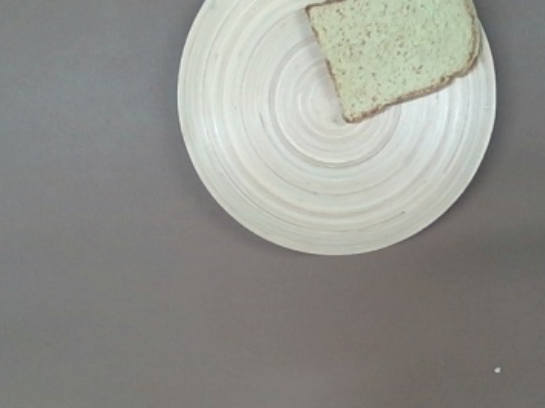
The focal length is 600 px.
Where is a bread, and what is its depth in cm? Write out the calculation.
Pixel: (399, 39)
Edge pixels: (327, 66), (474, 8)
Apparent size = √((474 − 327)² + (66 − 8)²) = 158 px
True size ≈ 14.1 cm
Distance from the camera = focal length × true size / apparent size = 600 × 14.1 / 158 = 53.5 cm
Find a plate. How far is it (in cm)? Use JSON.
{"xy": [280, 139], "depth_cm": 60.1}
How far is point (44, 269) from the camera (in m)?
0.657
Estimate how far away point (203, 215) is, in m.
0.637
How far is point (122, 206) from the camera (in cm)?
63.9
